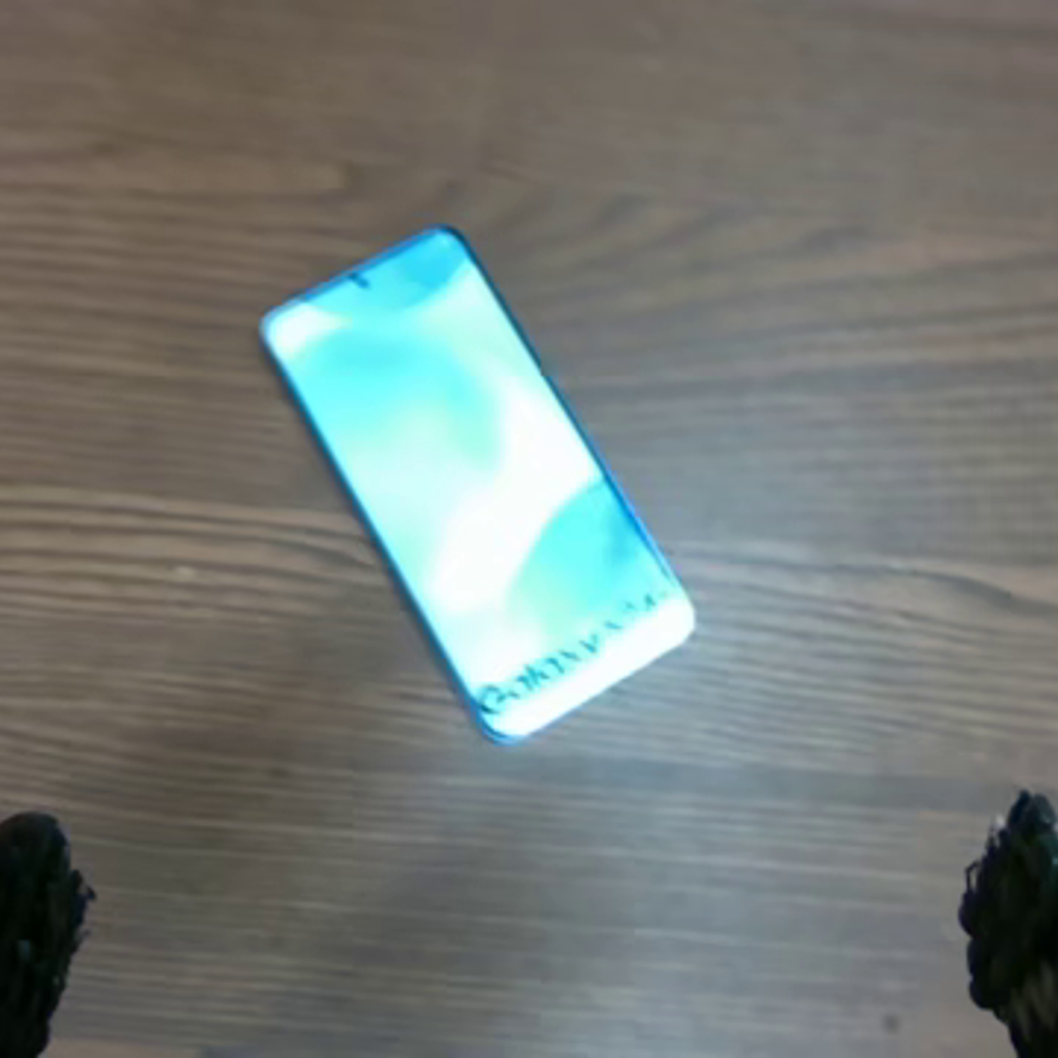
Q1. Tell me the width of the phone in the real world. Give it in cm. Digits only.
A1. 7.3

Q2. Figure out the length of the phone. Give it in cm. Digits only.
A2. 15.7

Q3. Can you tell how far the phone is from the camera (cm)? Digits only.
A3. 29.8

